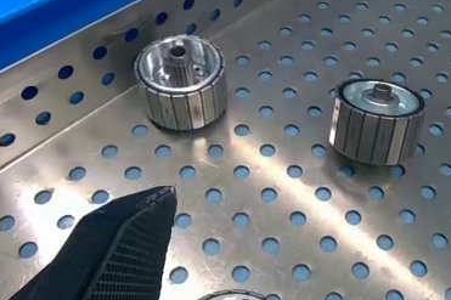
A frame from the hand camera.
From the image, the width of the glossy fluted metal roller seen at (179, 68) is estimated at 3.7 cm.
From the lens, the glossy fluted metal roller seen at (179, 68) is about 21.3 cm away.
